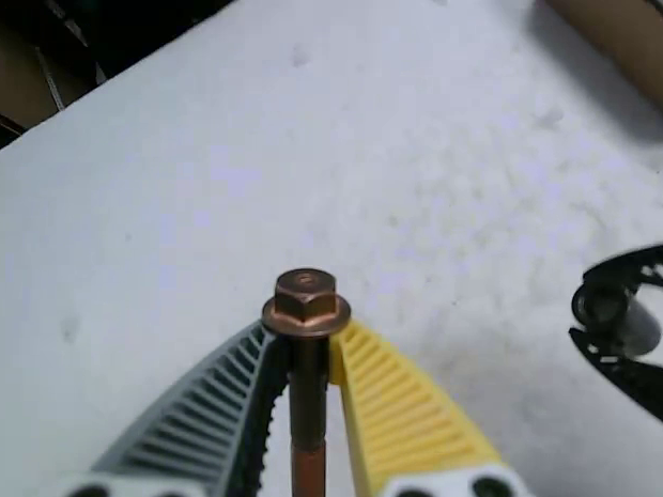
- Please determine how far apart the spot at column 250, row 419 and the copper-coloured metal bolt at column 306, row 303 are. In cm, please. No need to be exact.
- In the real scene, the spot at column 250, row 419 and the copper-coloured metal bolt at column 306, row 303 are separated by 3 centimetres, point to point.
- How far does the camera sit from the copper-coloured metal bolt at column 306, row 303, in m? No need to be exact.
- The copper-coloured metal bolt at column 306, row 303 lies at roughly 0.11 metres from the camera.
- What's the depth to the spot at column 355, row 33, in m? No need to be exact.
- Along the camera's viewing axis, the spot at column 355, row 33 is 0.35 metres out.
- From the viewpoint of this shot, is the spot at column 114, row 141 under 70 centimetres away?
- yes
